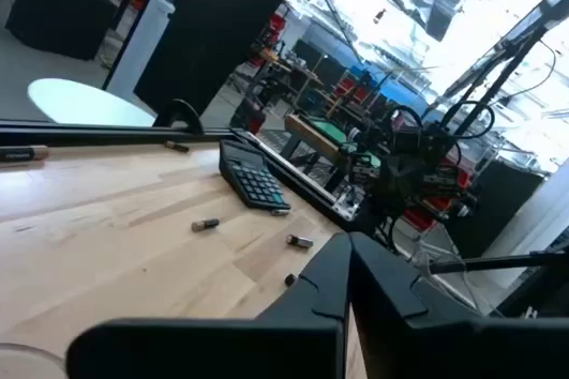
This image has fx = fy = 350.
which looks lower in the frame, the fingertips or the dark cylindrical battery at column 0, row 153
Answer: the fingertips
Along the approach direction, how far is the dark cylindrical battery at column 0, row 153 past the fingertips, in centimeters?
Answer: 22.1
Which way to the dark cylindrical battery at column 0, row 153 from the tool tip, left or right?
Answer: left
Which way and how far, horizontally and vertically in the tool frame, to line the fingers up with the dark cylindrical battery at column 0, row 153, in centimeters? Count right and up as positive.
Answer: (-31.5, -2.4)
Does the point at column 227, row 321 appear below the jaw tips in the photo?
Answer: yes
